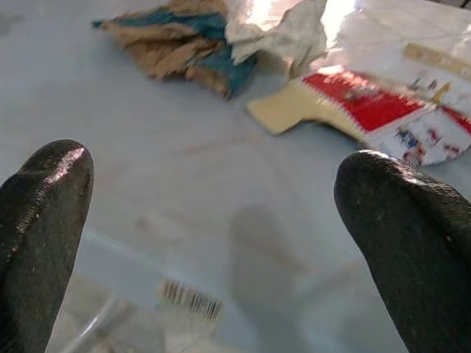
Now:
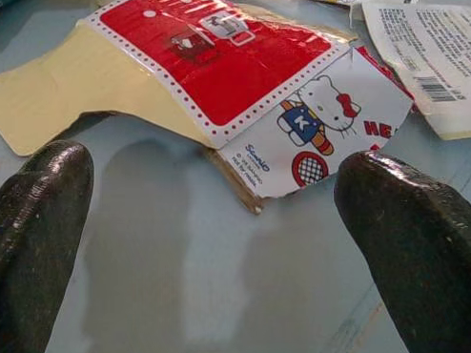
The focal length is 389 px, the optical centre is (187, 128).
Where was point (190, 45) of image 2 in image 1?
[350, 96]
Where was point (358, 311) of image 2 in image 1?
hidden
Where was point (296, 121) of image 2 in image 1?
[405, 137]
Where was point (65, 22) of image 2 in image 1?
[277, 81]
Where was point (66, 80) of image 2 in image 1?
[290, 105]
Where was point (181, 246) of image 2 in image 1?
hidden
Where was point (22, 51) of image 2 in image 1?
[261, 91]
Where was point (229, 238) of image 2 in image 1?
hidden
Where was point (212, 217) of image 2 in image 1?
hidden
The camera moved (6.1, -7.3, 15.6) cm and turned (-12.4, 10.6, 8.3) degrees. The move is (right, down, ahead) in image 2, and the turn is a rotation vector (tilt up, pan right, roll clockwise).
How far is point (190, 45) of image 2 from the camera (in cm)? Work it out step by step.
In image 1: (350, 96)
Lens distortion: small
With the camera's turn undone = (350, 96) rotated by (12.4, -10.6, -8.3) degrees = (264, -6)
Shift in x = 264 - 190 = 74 px
Pixels from centre = 264 - 187 = 77 px
Depth = (focal length * move right - pixels from centre * move ahead) / shift = (389 * 6.1 - 77 * 15.6) / 74 = (2372.9 - 1201.2) / 74 = 1171.7 / 74 = 15.8 cm
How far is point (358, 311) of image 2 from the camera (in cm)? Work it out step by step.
In image 1: hidden, so can't triangulate
Estimated depth ≈ 10.9 cm
